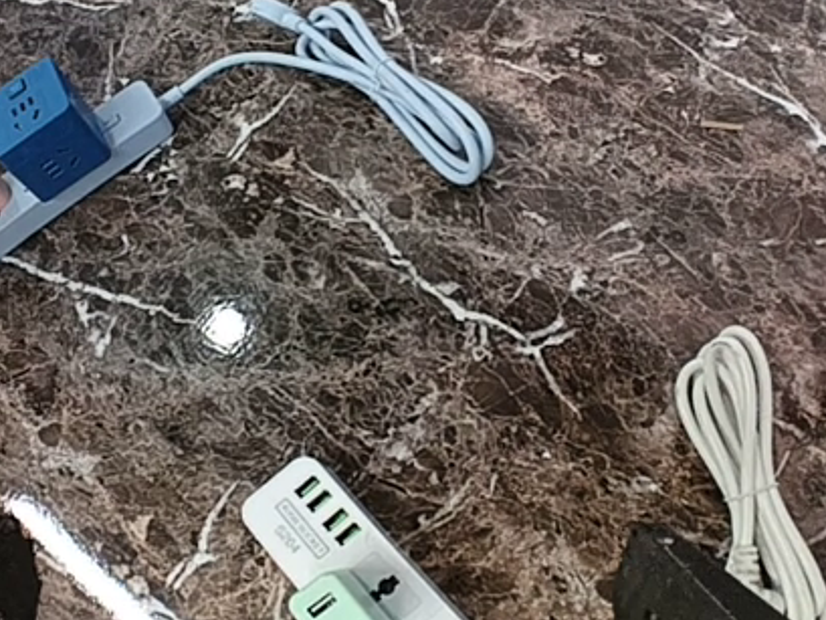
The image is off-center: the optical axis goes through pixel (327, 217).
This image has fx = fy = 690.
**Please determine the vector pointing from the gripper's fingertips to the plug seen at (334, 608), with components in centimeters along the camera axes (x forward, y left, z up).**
(15.8, -0.3, -10.7)

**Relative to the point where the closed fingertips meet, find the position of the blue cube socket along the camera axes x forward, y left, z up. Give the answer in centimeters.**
(30.3, 17.3, 10.5)

